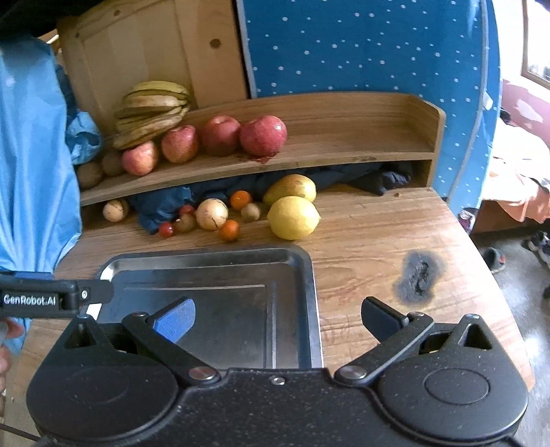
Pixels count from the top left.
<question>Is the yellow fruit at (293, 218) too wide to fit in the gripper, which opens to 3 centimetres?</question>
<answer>Yes.</answer>
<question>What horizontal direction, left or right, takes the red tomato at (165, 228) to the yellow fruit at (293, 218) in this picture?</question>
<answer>Right.</answer>
